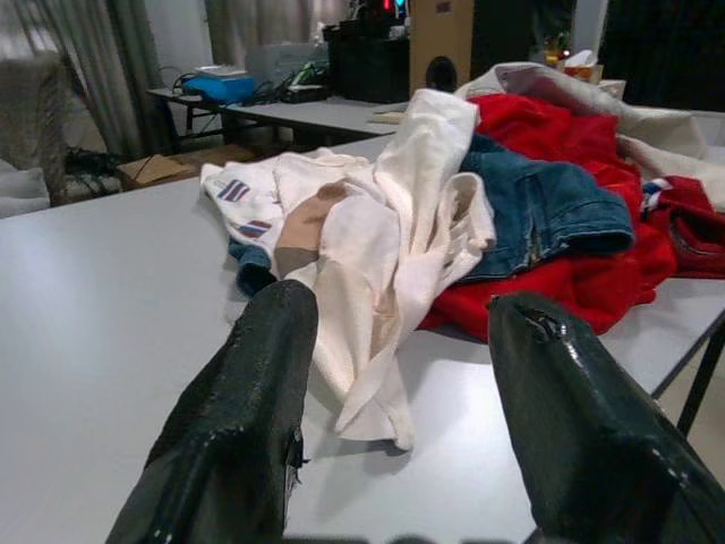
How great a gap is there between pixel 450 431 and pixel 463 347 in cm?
8.1

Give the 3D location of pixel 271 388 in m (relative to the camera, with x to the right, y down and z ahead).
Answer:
(-0.013, 0.017, 0.066)

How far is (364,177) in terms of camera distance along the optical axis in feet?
1.470

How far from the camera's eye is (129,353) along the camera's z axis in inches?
13.41

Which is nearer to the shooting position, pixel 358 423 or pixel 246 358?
pixel 246 358

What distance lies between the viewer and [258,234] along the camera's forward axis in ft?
1.533

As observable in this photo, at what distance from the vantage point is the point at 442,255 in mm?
345

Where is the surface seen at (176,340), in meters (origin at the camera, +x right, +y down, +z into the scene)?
(-0.145, 0.052, 0.352)

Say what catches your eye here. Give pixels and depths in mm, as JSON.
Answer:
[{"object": "white garment", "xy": [385, 261], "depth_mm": 343}]

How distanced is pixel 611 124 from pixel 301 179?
0.384 meters

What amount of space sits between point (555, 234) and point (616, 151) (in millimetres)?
289

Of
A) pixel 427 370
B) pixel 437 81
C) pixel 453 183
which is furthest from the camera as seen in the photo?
pixel 437 81

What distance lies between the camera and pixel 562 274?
1.108ft

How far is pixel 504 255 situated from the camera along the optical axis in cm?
37.0

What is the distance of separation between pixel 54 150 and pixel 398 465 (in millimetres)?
1331

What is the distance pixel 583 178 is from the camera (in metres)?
0.375

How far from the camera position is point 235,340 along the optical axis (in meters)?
0.075

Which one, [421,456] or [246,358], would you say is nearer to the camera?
[246,358]
